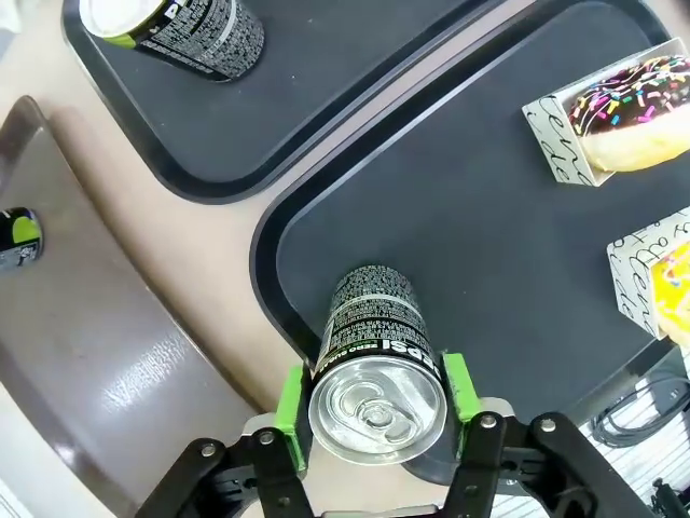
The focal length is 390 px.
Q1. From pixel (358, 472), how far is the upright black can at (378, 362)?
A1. 223 millimeters

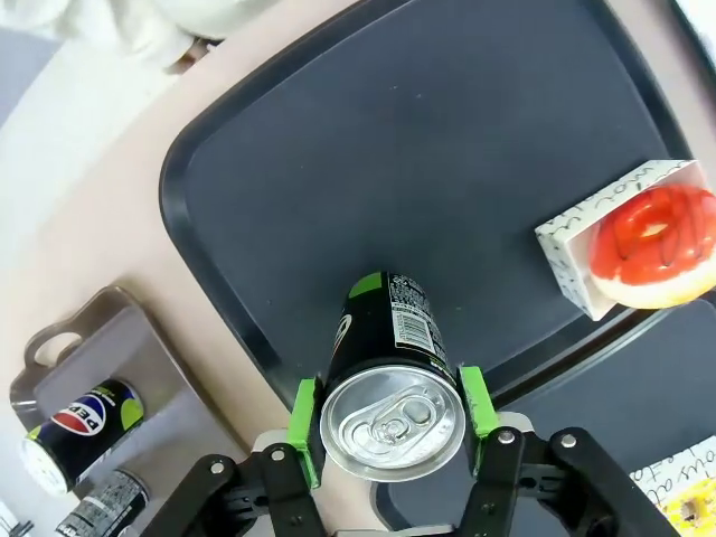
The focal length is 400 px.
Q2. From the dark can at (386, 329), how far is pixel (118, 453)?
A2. 352 millimeters

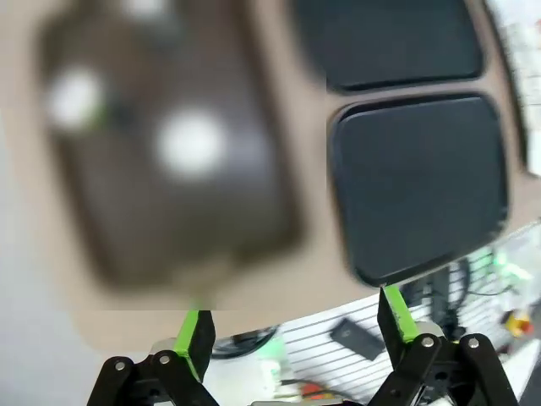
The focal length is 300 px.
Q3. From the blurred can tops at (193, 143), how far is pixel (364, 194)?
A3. 232 millimeters

